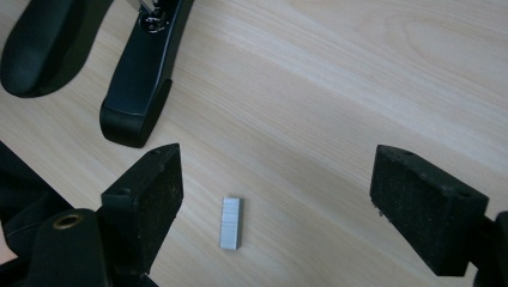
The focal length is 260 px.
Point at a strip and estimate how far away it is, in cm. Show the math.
Pixel: (231, 223)
Edges: (229, 249), (233, 197)
Apparent span = √((233 - 229)² + (249 - 197)²) = 52 px
Physical span ≈ 3.5 cm
Depth = focal length × physical span / apparent span = 260 × 3.5 / 52 = 17.5 cm
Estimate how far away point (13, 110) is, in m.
0.261
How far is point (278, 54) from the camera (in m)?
0.207
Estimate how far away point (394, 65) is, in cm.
18.5
